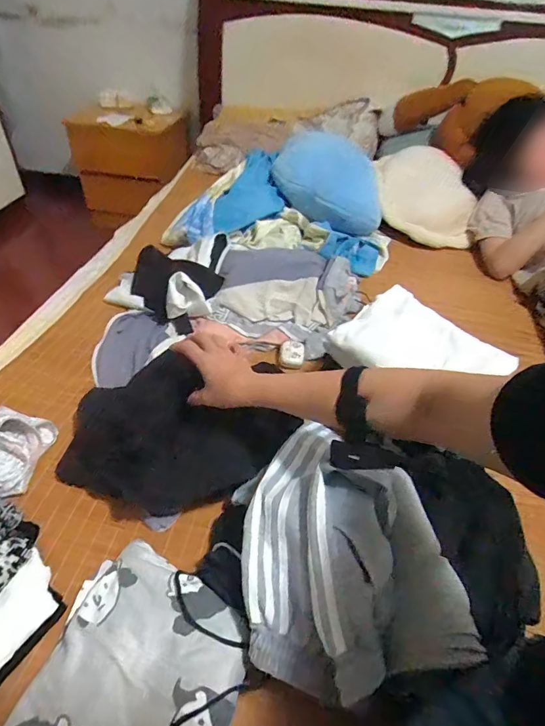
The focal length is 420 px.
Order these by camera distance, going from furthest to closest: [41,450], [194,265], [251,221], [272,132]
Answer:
[272,132], [251,221], [194,265], [41,450]

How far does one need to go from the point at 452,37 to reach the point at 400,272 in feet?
4.36

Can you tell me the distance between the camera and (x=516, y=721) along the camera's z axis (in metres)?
0.38

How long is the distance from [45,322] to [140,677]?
819 millimetres

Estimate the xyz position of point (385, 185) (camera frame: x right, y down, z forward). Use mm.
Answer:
(339, -535, 1271)

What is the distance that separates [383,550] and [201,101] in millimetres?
2435

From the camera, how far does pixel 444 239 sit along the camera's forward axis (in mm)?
1345

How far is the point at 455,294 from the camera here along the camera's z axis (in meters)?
1.16

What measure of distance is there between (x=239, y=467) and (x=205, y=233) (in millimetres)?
731

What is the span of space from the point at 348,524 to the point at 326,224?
0.84 meters

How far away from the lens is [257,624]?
45.0 cm

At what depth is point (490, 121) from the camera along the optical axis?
131.5 centimetres

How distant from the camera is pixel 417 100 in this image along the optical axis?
1.45 metres

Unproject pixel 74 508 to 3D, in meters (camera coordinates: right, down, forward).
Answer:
(-0.287, 0.211, 0.615)

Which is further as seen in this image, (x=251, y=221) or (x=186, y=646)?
(x=251, y=221)

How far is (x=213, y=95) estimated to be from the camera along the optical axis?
2.15 m

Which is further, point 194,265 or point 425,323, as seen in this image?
point 194,265

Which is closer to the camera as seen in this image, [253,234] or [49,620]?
[49,620]

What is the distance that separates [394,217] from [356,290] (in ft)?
1.28

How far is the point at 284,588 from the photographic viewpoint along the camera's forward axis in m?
0.47

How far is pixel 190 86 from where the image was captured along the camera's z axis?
2.14m

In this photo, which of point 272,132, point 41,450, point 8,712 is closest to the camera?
point 8,712

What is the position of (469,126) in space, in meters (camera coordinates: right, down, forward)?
(0.622, -0.748, 1.334)
